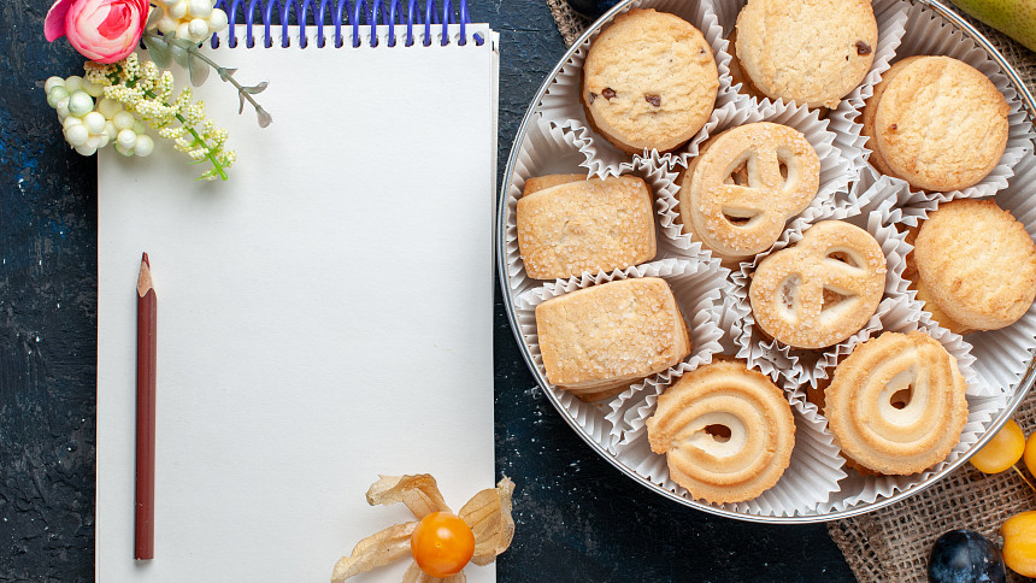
Judging by eye, the round sugar-topped cookie at [649, 82] is 0.30 m from the camera.
From the paper cupcake liner at [780, 498] to the white flower cluster at [163, 111] it is 0.26 m.
The paper cupcake liner at [780, 498] lies at roughly 0.32 m from the camera.
In this image, the depth of the brown pencil at [143, 414] is roughly 0.33 m.
The image puts the white flower cluster at [163, 111] at a depth of 0.31 m.
From the viewpoint of this photo, pixel [433, 83] is 0.34 m away.
The z-distance from the camera to pixel [587, 141] is 0.32 m.
